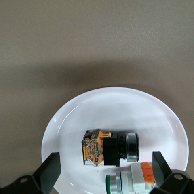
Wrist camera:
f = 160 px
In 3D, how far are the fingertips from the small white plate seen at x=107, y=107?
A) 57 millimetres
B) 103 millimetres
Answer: A
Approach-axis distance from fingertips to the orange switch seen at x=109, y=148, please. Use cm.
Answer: 1.7 centimetres
